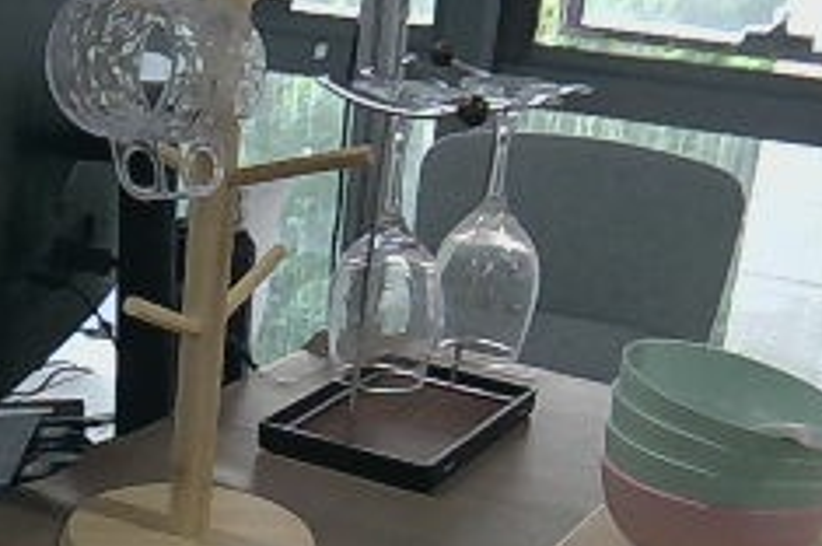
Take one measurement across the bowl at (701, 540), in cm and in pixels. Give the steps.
Actual span ≈ 11.0 cm
Edge pixels: (609, 510), (813, 542)
Span in pixels = sqrt((813 - 609)^2 + (542 - 510)^2) = 206 px
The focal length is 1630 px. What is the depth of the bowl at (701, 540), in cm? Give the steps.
Depth = focal length * actual span / span in pixels = 1630 * 11.0 / 206 = 87.0 cm
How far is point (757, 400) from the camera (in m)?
0.965
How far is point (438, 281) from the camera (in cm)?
112.4
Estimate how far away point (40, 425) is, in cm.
126.3
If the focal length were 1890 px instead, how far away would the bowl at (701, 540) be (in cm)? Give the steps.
Depth = focal length * actual span / span in pixels = 1890 * 11.0 / 206 = 100.9 cm
